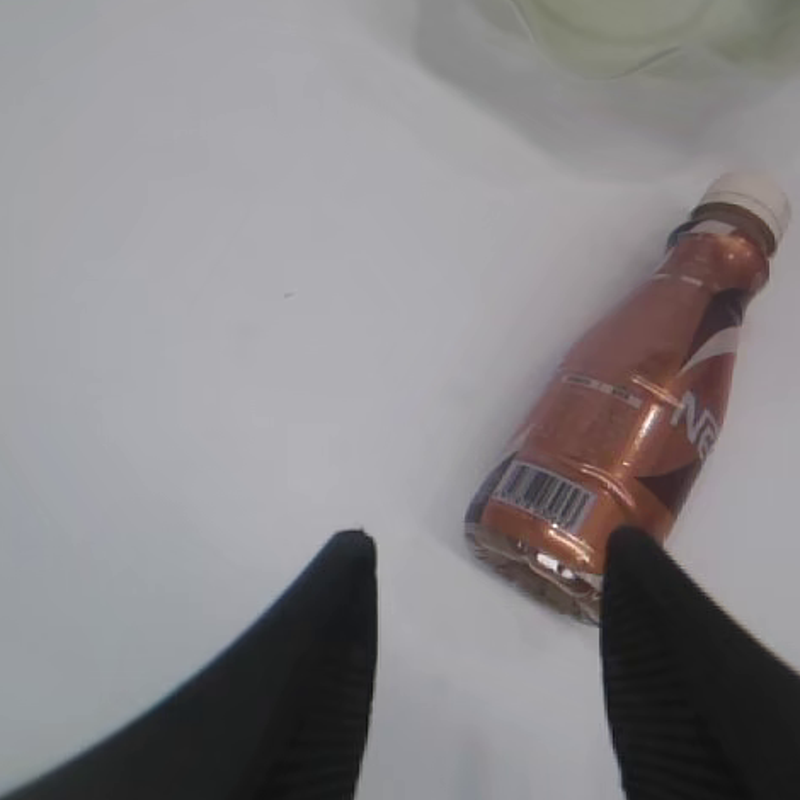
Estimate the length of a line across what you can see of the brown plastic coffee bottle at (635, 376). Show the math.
Physical size ≈ 5.1 cm
Edge pixels: (580, 340), (718, 430)
Apparent size = √((718 - 580)² + (430 - 340)²) = 165 px
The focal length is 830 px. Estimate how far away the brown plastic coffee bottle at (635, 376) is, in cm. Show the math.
Distance = focal length × physical size / apparent size = 830 × 5.1 / 165 = 25.7 cm
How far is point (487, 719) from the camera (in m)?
0.267
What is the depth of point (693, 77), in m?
0.363
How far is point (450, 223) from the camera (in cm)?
32.7
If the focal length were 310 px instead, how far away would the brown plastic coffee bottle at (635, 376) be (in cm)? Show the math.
Distance = focal length × physical size / apparent size = 310 × 5.1 / 165 = 9.6 cm
